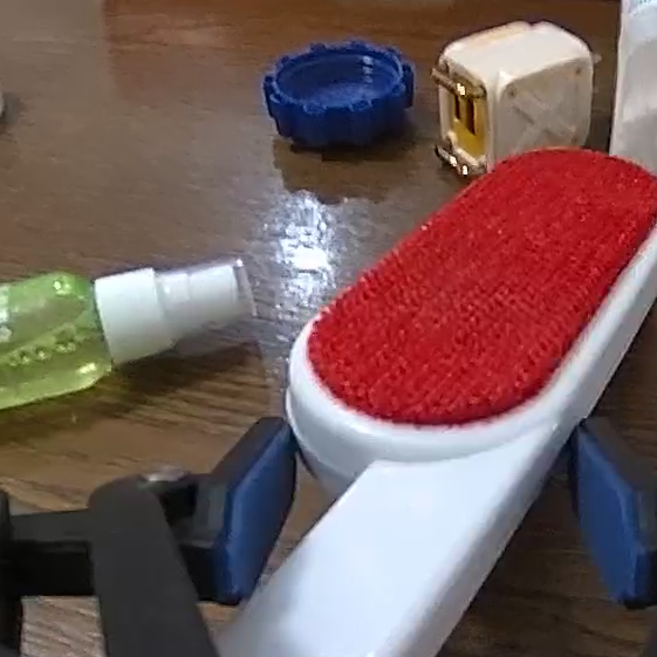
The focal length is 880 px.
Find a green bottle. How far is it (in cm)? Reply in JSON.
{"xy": [49, 335], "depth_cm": 20.9}
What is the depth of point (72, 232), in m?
0.280
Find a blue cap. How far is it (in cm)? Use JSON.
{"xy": [335, 91], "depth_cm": 32.7}
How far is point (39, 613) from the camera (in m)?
0.170
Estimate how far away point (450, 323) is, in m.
0.149
